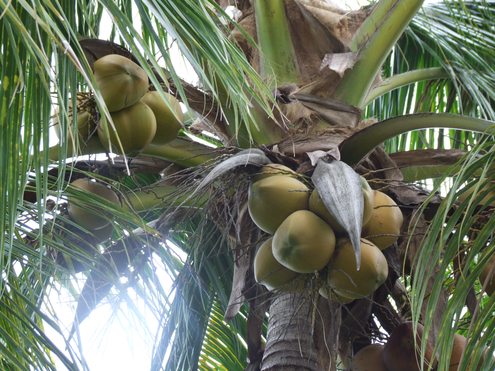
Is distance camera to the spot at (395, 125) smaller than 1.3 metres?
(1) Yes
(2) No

2

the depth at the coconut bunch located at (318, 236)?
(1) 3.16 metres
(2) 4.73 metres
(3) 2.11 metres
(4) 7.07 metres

3

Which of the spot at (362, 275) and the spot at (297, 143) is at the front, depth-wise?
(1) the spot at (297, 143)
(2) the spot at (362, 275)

2

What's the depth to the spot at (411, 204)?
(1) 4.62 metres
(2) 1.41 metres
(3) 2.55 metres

3

